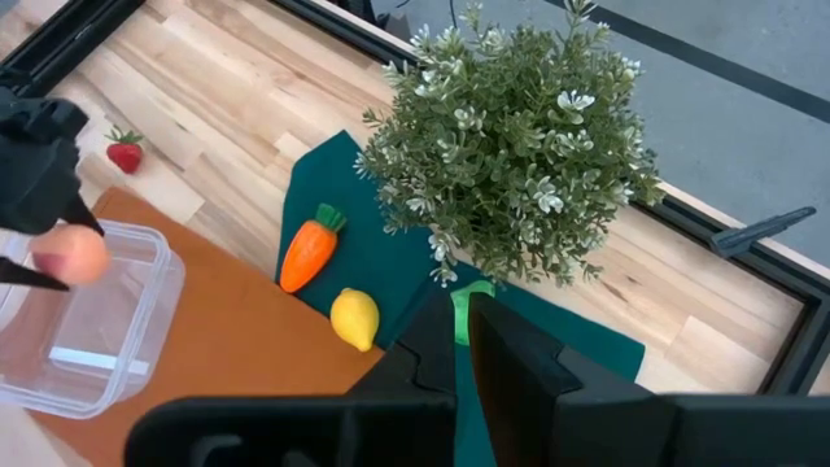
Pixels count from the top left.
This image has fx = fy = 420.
**Is the carrot more than 2.1 cm wide?
1) Yes 2) No**
1)

**Which way in the image, up or down, should the robot move the dark green cloth at [344, 175] to put it at the carrot?
1) down 2) up**
1)

